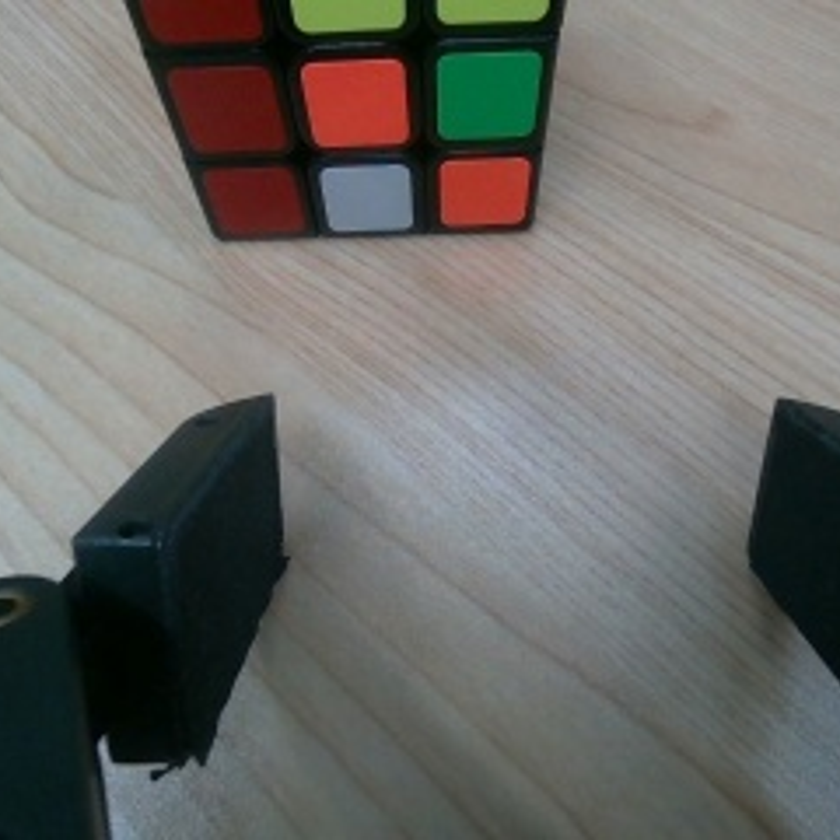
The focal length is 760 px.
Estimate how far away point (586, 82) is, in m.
0.15
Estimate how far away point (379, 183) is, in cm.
12.0
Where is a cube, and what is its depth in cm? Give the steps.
Pixel: (358, 113)
Edge pixels: (173, 120), (547, 120)
Apparent span = 547 - 173 = 374 px
Physical span: about 5.4 cm
Depth = focal length * physical span / apparent span = 760 * 5.4 / 374 = 11.0 cm
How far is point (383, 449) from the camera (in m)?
0.11
